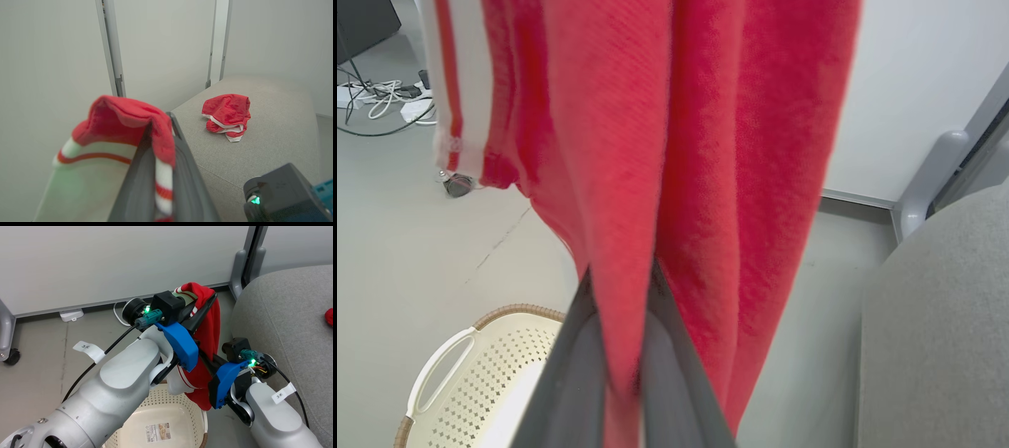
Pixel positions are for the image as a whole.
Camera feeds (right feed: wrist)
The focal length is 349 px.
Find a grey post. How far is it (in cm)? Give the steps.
Location: (934, 170)
Endpoints: (894, 233), (963, 129)
Span in pixels = √((963 − 894)² + (233 − 129)²) = 125 px
Real span ≈ 19.9 cm
Depth = focal length × real span ÷ span in pixels = 349 × 19.9 ÷ 125 = 55.6 cm
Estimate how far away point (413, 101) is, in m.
1.17
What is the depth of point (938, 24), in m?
0.44
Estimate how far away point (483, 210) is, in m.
0.81
